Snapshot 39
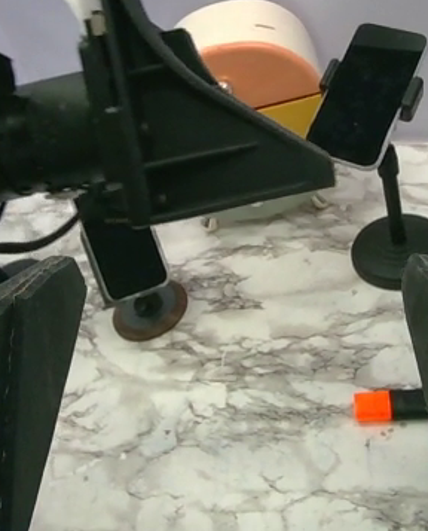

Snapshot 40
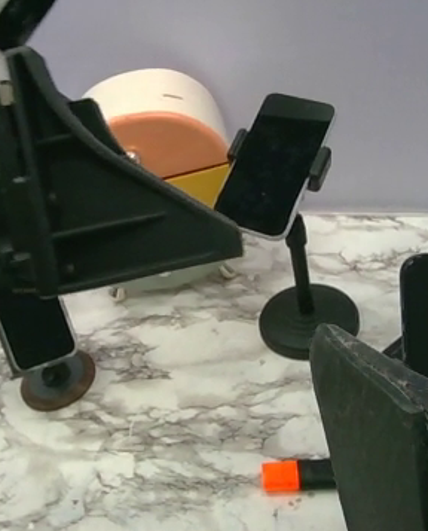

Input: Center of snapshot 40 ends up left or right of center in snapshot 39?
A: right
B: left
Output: A
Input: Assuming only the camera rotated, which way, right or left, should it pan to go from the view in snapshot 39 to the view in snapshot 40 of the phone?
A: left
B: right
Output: B
